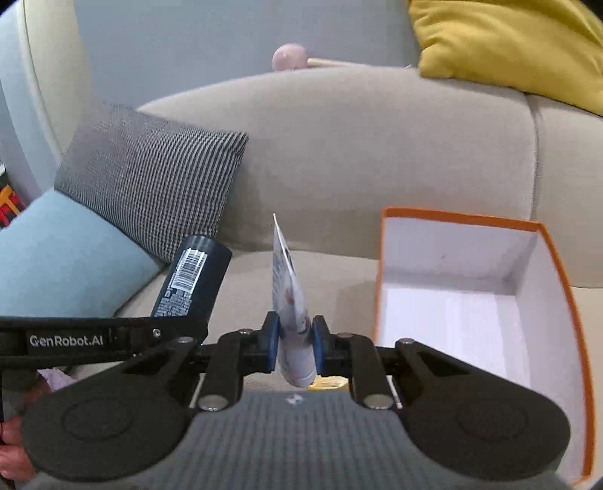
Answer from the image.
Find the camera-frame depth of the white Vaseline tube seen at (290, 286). 0.128 metres
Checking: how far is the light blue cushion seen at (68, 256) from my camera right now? 0.380 metres
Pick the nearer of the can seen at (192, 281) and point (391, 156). The can seen at (192, 281)
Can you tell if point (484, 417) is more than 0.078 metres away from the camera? No
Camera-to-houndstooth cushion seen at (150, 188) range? 0.432 metres
